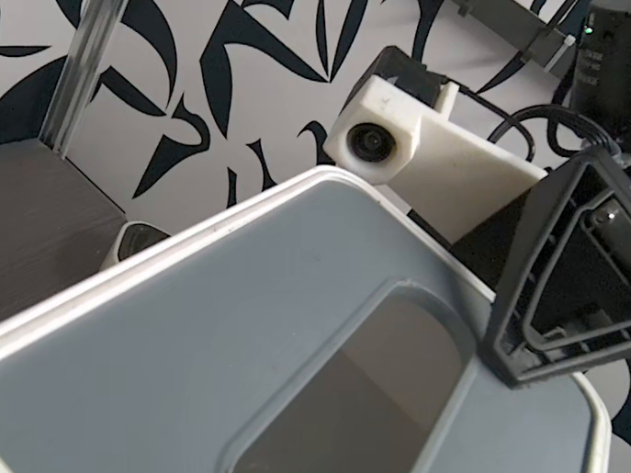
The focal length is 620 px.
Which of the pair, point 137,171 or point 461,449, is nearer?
point 461,449

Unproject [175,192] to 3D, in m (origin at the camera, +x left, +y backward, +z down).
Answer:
(0.209, -0.897, -0.059)

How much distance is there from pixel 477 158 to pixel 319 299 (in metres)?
0.117

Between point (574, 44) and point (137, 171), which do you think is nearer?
point (574, 44)

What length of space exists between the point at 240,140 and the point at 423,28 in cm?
25.7

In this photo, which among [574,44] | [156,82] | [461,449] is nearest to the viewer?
[461,449]

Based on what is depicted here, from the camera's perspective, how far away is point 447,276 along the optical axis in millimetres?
231

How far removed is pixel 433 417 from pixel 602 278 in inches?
3.36

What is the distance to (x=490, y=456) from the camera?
185 mm

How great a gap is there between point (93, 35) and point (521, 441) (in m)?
0.827

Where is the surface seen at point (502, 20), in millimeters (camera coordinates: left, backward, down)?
(-180, -702, -200)

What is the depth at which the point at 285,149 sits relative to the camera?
83.1 cm

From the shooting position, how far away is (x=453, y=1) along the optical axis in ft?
2.408

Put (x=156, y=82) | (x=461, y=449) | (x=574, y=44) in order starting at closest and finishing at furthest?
(x=461, y=449) → (x=574, y=44) → (x=156, y=82)

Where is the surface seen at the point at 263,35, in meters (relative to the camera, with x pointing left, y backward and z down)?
(0.073, -0.807, -0.232)

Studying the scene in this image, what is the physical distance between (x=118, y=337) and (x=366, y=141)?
0.176 metres

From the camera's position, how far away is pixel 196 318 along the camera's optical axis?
144 millimetres

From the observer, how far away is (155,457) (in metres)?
0.116

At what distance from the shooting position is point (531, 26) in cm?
69.7

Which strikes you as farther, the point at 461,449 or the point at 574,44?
the point at 574,44

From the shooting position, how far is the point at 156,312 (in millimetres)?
137

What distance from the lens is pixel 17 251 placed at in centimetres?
66.7

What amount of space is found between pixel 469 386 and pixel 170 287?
0.343 feet
